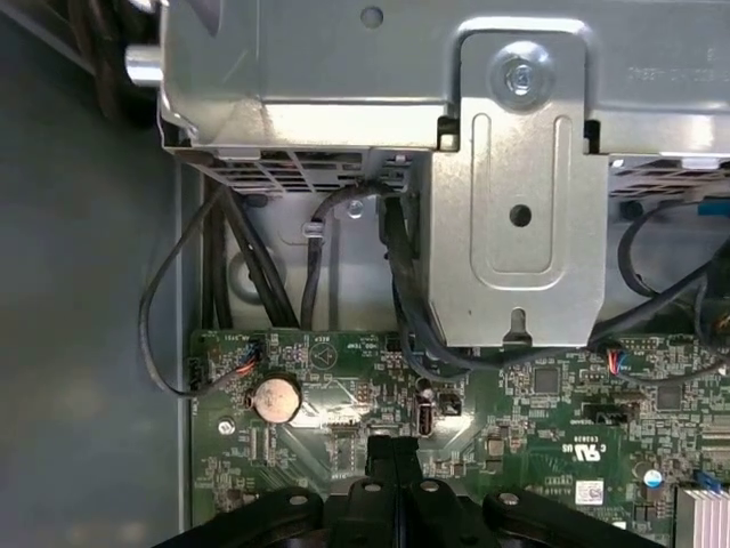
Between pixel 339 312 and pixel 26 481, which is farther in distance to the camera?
pixel 339 312

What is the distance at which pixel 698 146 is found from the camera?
0.12 m

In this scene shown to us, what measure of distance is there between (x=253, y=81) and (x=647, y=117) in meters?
0.11

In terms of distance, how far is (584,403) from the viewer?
8.19 inches

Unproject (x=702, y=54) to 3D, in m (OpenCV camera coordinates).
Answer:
(0.091, -0.061, 0.121)

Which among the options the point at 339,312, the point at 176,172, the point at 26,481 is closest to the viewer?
the point at 26,481

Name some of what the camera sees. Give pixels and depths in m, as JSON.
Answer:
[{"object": "silver drive cage", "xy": [519, 206], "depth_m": 0.122}, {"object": "coin battery", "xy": [275, 397], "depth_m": 0.200}]

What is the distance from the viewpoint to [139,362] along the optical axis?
0.532ft

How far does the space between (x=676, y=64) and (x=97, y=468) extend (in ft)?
0.66

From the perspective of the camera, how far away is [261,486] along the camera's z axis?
20.7 cm

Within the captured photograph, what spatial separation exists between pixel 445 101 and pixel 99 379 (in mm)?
129

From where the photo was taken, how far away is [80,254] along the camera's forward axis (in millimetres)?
124

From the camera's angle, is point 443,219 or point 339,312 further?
point 339,312

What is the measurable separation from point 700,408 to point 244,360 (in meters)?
0.21

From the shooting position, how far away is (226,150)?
12.6cm

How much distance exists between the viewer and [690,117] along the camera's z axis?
0.12m

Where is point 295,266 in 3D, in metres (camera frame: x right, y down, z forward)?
(-0.032, -0.006, 0.219)

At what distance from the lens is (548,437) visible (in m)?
0.21
